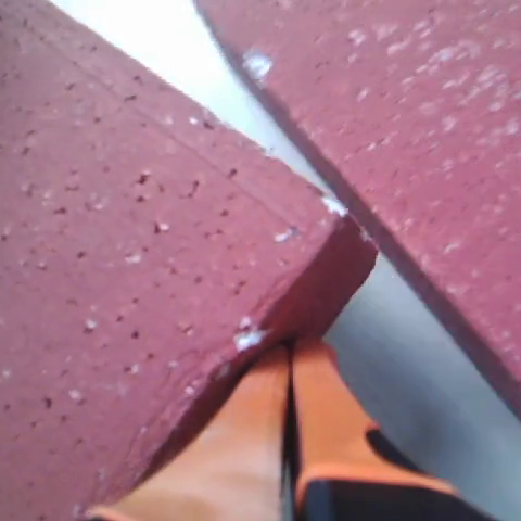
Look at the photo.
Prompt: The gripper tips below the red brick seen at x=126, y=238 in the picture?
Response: yes

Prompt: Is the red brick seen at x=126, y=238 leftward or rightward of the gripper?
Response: left

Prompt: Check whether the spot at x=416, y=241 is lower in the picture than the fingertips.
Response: no

